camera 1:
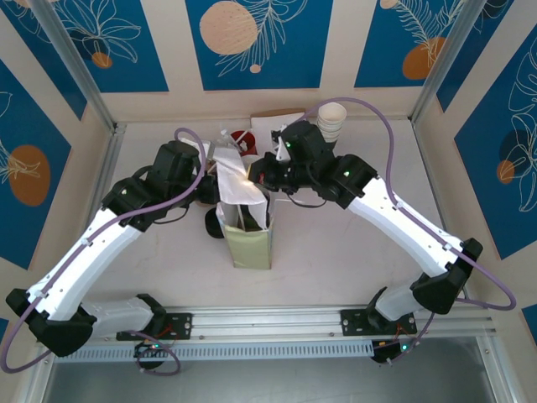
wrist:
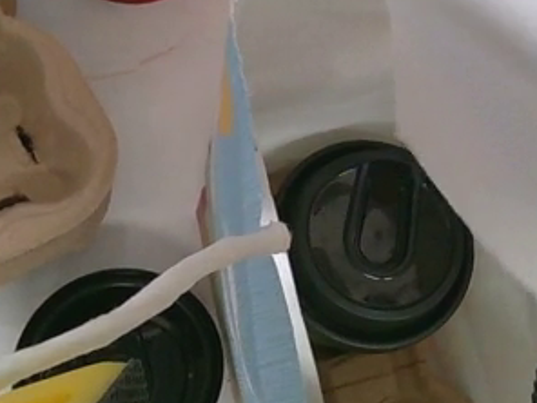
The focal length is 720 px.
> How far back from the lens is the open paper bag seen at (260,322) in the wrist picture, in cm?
around 14.6 centimeters
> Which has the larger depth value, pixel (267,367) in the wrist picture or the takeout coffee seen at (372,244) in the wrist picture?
the takeout coffee seen at (372,244) in the wrist picture
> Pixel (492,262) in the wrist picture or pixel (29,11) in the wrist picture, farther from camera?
pixel (29,11) in the wrist picture
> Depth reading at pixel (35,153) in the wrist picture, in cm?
around 34.8 centimeters
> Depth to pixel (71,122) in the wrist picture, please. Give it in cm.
around 32.3 centimeters
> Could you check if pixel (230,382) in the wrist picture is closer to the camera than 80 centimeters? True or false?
true
